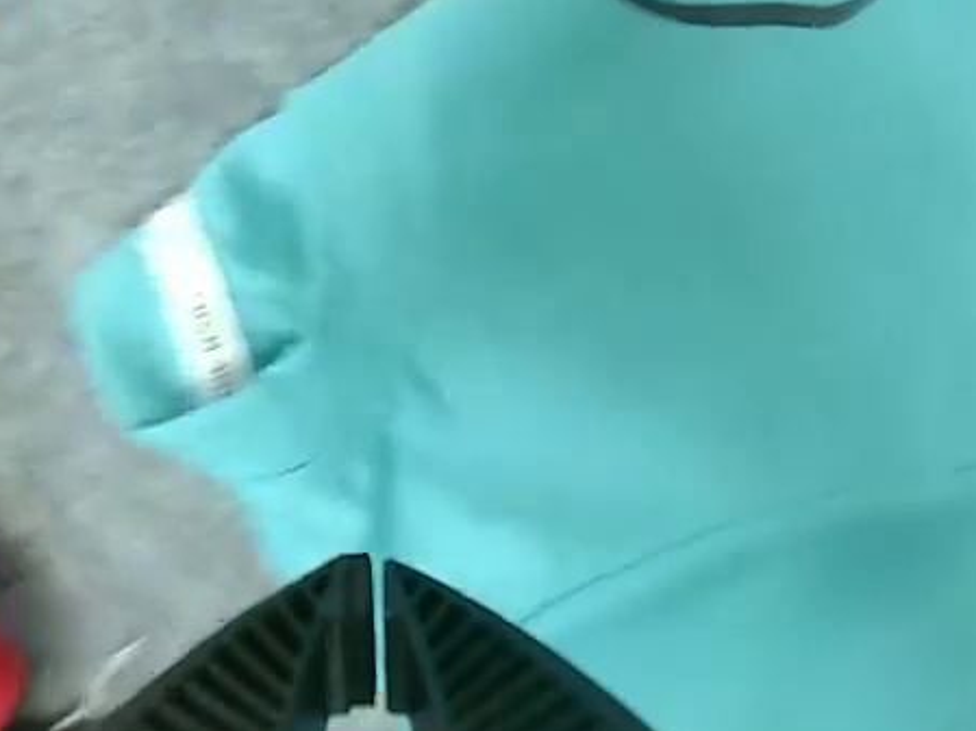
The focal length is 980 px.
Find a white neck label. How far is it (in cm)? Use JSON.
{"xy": [194, 316], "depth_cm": 20.2}
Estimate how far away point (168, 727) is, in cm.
9.6
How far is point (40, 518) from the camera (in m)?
0.225
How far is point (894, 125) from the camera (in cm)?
19.1
